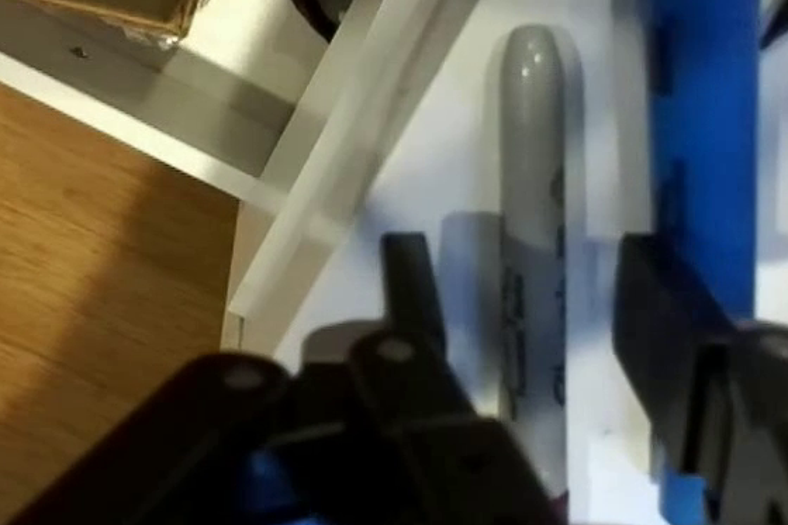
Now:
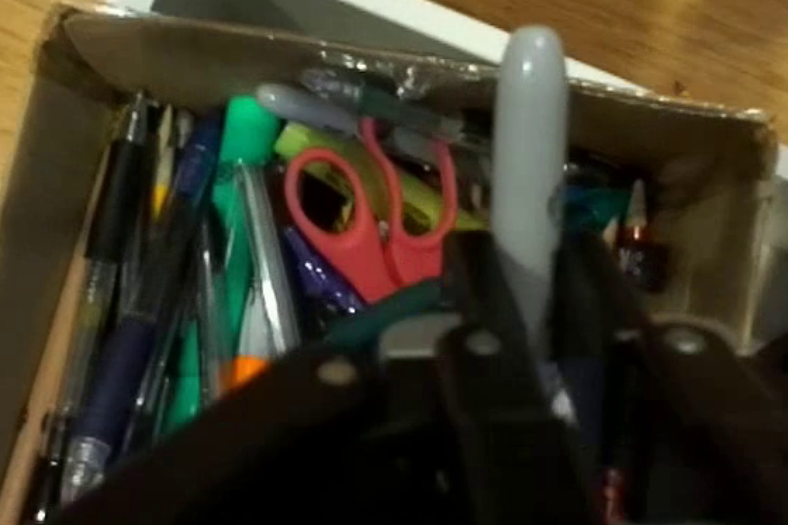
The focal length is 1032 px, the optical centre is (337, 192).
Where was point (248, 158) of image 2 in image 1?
out of view
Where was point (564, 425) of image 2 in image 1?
on the gripper
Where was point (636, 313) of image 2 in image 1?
on the gripper
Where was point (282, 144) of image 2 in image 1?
out of view
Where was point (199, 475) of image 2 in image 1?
on the gripper
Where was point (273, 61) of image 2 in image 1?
out of view
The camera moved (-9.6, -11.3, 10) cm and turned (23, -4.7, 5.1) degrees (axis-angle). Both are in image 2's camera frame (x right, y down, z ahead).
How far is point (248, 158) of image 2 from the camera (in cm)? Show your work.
In image 1: out of view, so can't triangulate
Depth ≈ 33.0 cm
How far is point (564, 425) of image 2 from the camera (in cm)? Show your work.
In image 1: it moves with the camera, so can't triangulate
Depth ≈ 10.3 cm
